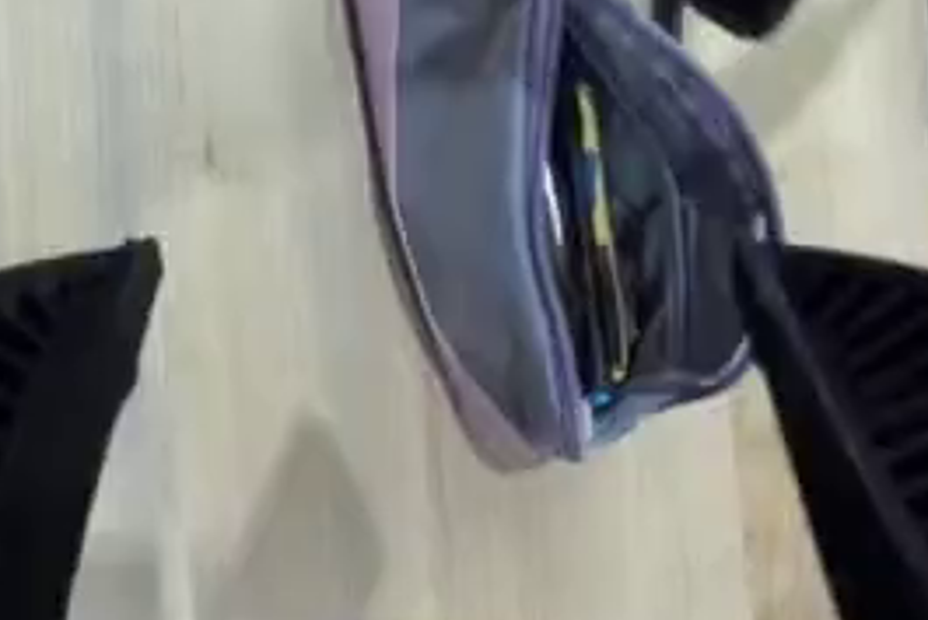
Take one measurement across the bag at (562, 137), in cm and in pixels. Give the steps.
True size ≈ 12.7 cm
Endpoints: (386, 220), (701, 73)
Apparent size = √((701 - 386)² + (220 - 73)²) = 348 px
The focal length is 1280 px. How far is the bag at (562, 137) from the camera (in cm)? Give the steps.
Depth = focal length · true size / apparent size = 1280 · 12.7 / 348 = 46.7 cm
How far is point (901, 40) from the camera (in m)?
0.596
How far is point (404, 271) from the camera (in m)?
0.488
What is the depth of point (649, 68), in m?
0.433
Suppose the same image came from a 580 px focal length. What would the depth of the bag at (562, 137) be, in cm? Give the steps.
Depth = focal length · true size / apparent size = 580 · 12.7 / 348 = 21.2 cm
